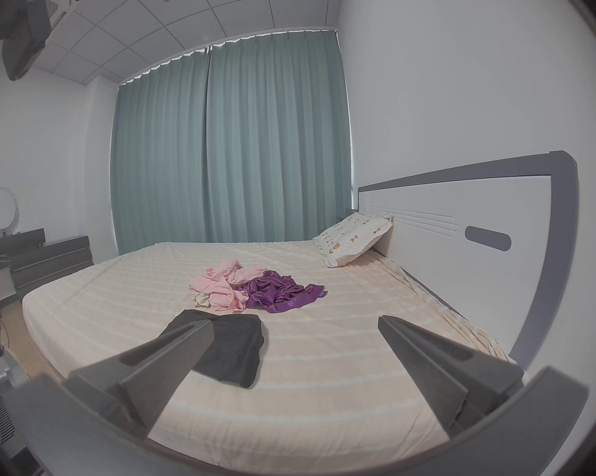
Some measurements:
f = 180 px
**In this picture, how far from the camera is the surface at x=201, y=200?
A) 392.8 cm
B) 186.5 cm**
B

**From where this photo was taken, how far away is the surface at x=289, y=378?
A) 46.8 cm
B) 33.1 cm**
B

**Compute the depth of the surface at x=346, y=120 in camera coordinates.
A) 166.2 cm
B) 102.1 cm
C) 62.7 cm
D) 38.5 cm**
A

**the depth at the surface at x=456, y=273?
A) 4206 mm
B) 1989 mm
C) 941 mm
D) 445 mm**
D

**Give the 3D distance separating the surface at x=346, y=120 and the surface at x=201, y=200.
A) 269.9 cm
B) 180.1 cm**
B

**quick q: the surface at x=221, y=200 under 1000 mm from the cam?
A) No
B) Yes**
A

